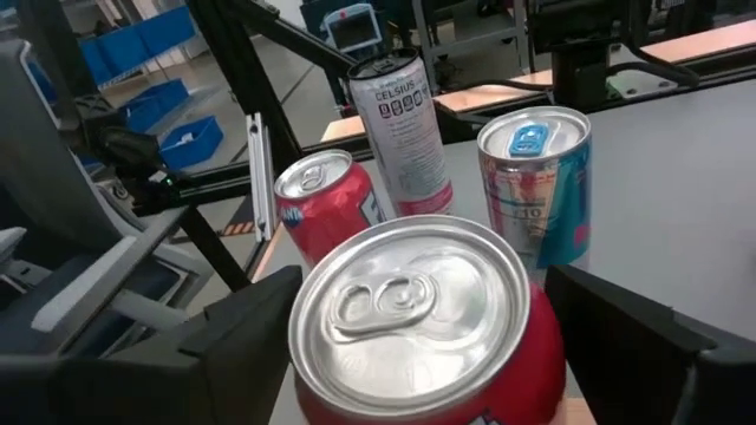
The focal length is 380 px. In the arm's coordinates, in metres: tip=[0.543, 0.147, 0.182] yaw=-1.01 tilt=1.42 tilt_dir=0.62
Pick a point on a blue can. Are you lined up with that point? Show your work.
Blue can: at (538, 177)
Spot straight below the gripper: (416, 279)
Offset right in the image ≈ 0.058 m
Offset up in the image ≈ 0.073 m
Image right, in the arm's axes = (cos(yaw), sin(yaw)) = (cos(-1.01), sin(-1.01)) = (0.532, -0.847)
Image up, in the arm's axes = (-sin(yaw), cos(yaw)) = (0.847, 0.532)
Move = offset right * image right + offset up * image up = 0.058 * (0.532, -0.847) + 0.073 * (0.847, 0.532) = (0.093, -0.010) m
Goal = tip + move = (0.543, 0.147) + (0.093, -0.010) = (0.636, 0.137) m
Length of the move = sqrt(0.093^2 + (-0.010)^2) = 0.094 m
Lined up (within 0.02 m)? 0.094 >= 0.02, so no
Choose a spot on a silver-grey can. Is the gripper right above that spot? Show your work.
Silver-grey can: at (402, 118)
Spot straight below the gripper: (416, 279)
Offset right in the image ≈ 0.003 m
Offset up in the image ≈ 0.188 m
Image right, in the arm's axes = (cos(yaw), sin(yaw)) = (cos(-1.01), sin(-1.01)) = (0.532, -0.847)
Image up, in the arm's axes = (-sin(yaw), cos(yaw)) = (0.847, 0.532)
Move = offset right * image right + offset up * image up = 0.003 * (0.532, -0.847) + 0.188 * (0.847, 0.532) = (0.161, 0.097) m
Goal = tip + move = (0.543, 0.147) + (0.161, 0.097) = (0.704, 0.244) m
Length of the move = sqrt(0.161^2 + 0.097^2) = 0.188 m
Lined up (within 0.02 m)? 0.188 >= 0.02, so no
